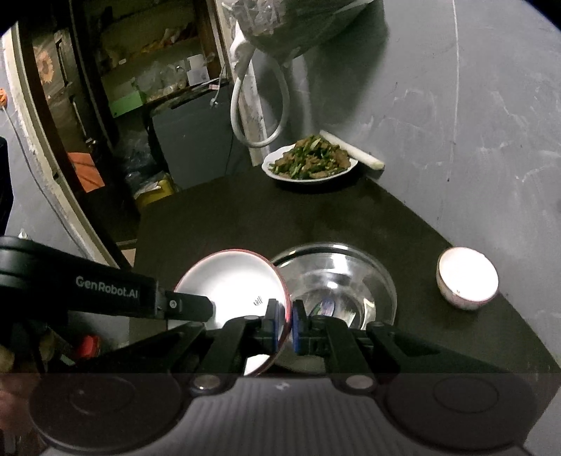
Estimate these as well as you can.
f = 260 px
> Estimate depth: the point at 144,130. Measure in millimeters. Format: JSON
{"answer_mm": 1590}
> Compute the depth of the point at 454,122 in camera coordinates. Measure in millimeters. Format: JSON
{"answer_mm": 254}
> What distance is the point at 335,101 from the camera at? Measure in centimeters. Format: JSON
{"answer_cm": 50.7}
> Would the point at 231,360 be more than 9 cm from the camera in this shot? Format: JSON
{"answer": false}
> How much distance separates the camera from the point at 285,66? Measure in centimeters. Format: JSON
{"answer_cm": 45.2}
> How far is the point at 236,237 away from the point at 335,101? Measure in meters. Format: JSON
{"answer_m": 0.369}
